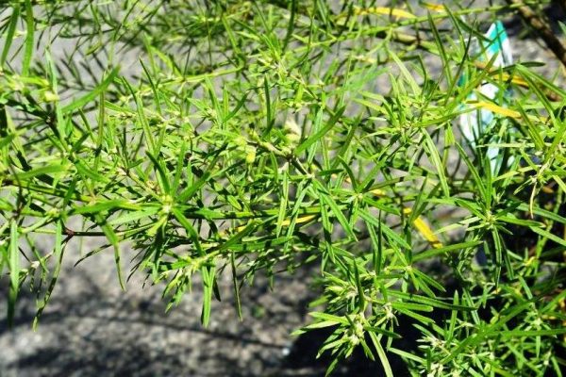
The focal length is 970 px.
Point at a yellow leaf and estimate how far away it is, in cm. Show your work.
Position in the image: (384, 11)
Endpoints: (354, 10), (416, 17)
Span in pixels = √((416 − 354)² + (17 − 10)²) = 62 px
Physical span ≈ 4.6 cm
Distance from the camera = focal length × physical span ÷ span in pixels = 970 × 4.6 ÷ 62 = 72.0 cm
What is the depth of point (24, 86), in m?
0.45
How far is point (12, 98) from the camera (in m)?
0.46
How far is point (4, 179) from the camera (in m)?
0.46
